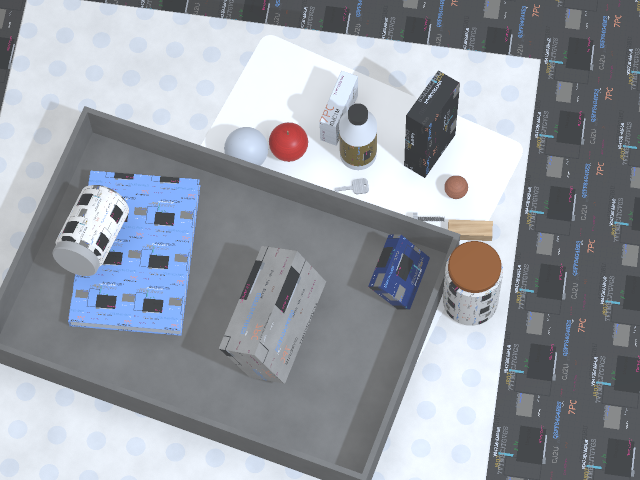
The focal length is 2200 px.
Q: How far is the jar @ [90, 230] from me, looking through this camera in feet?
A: 10.5
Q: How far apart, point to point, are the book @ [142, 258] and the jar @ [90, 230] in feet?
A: 0.4
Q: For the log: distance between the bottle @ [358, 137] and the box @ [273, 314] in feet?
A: 1.0
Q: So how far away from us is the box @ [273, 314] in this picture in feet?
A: 10.3
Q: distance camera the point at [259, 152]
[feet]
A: 10.9
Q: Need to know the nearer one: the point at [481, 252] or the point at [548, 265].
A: point at [481, 252]
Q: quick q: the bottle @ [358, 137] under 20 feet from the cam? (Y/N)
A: Y
